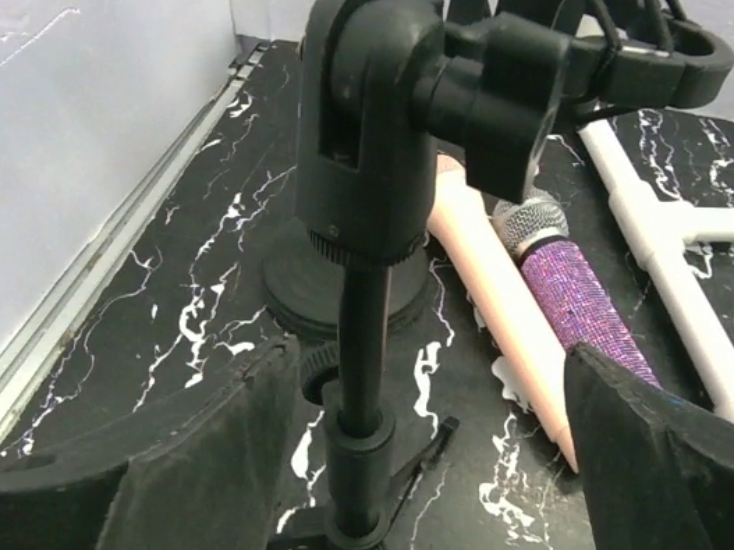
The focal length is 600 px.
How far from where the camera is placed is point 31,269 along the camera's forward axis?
416mm

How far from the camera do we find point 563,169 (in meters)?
0.494

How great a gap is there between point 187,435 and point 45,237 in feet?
1.253

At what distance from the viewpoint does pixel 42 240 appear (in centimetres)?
42.0

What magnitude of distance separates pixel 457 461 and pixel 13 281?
0.297 m

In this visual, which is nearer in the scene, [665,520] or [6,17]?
[665,520]

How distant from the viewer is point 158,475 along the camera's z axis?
0.082m

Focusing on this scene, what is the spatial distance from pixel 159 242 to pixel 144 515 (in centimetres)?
36.3

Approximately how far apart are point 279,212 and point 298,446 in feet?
0.603

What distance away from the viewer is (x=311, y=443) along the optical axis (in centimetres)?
32.4

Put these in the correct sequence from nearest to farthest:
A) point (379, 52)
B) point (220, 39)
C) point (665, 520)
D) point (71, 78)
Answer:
point (665, 520) → point (379, 52) → point (71, 78) → point (220, 39)

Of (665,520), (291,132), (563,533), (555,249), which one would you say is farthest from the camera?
(291,132)

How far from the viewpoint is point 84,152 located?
0.444 metres

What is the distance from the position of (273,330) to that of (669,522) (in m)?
0.309

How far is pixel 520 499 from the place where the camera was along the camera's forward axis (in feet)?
0.999

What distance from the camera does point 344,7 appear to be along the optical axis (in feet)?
0.378

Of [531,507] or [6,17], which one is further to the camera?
[6,17]

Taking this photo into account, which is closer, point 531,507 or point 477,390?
point 531,507

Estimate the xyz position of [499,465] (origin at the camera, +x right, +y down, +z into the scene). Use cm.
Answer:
(7.1, 10.2, 31.6)

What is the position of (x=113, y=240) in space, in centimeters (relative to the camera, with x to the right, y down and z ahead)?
(-18.4, -2.6, 46.6)

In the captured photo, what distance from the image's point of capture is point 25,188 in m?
0.397

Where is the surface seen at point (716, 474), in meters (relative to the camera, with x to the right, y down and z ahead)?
(0.042, 0.024, 0.067)

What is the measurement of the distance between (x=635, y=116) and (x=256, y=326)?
1.359 feet
